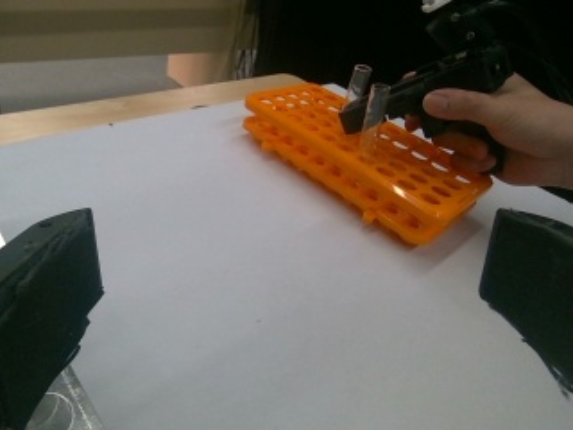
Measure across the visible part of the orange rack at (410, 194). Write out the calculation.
Physical span: about 24.1 cm
Edges: (249, 97), (457, 216)
Span in pixels = sqrt((457 - 249)^2 + (216 - 97)^2) = 240 px
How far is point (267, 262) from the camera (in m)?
0.305
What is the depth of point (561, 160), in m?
0.320
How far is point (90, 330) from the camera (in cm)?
23.2
